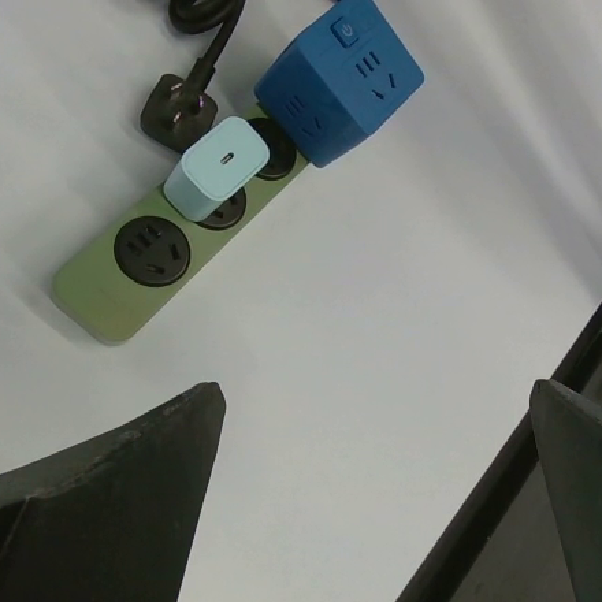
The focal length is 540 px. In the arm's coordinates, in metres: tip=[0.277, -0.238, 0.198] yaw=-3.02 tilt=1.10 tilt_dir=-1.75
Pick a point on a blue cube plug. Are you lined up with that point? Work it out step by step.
Blue cube plug: pixel (344, 75)
Spot straight below the gripper: (213, 401)
Gap right in the picture ≈ 0.037 m
Gap up in the picture ≈ 0.164 m
Picture right, in the arm's axes = (cos(yaw), sin(yaw)) = (cos(-3.02), sin(-3.02)) = (-0.993, -0.121)
Picture up, in the arm's axes = (-sin(yaw), cos(yaw)) = (0.121, -0.993)
Move = gap right × picture right + gap up × picture up = 0.037 × (-0.993, -0.121) + 0.164 × (0.121, -0.993) = (-0.017, -0.167) m
Target = tip + move = (0.277, -0.238) + (-0.017, -0.167) = (0.260, -0.405) m
Distance to move = √((-0.017)² + (-0.167)²) = 0.168 m
Lined up (within 0.02 m)? 0.168 ≥ 0.02, so no
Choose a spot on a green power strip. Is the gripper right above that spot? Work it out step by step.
Green power strip: pixel (95, 293)
Spot straight below the gripper: (213, 401)
Gap right in the picture ≈ -0.066 m
Gap up in the picture ≈ 0.052 m
Picture right, in the arm's axes = (cos(yaw), sin(yaw)) = (cos(-3.02), sin(-3.02)) = (-0.993, -0.121)
Picture up, in the arm's axes = (-sin(yaw), cos(yaw)) = (0.121, -0.993)
Move = gap right × picture right + gap up × picture up = -0.066 × (-0.993, -0.121) + 0.052 × (0.121, -0.993) = (0.072, -0.044) m
Target = tip + move = (0.277, -0.238) + (0.072, -0.044) = (0.349, -0.282) m
Distance to move = √(0.072² + (-0.044)²) = 0.084 m
Lined up (within 0.02 m)? 0.084 ≥ 0.02, so no
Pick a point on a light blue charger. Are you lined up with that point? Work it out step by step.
Light blue charger: pixel (214, 170)
Spot straight below the gripper: (213, 401)
Gap right in the picture ≈ -0.021 m
Gap up in the picture ≈ 0.107 m
Picture right, in the arm's axes = (cos(yaw), sin(yaw)) = (cos(-3.02), sin(-3.02)) = (-0.993, -0.121)
Picture up, in the arm's axes = (-sin(yaw), cos(yaw)) = (0.121, -0.993)
Move = gap right × picture right + gap up × picture up = -0.021 × (-0.993, -0.121) + 0.107 × (0.121, -0.993) = (0.034, -0.104) m
Target = tip + move = (0.277, -0.238) + (0.034, -0.104) = (0.311, -0.342) m
Distance to move = √(0.034² + (-0.104)²) = 0.109 m
Lined up (within 0.02 m)? 0.109 ≥ 0.02, so no
